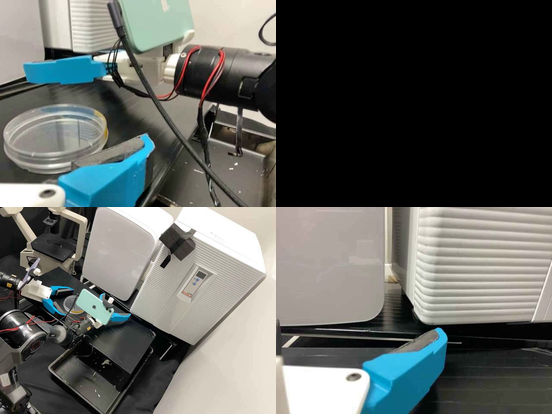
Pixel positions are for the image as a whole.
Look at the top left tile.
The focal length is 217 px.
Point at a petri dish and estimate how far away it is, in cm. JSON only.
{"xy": [53, 154], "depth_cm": 17.0}
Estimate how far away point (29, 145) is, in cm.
20.4
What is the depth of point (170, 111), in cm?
30.9
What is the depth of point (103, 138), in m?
0.20
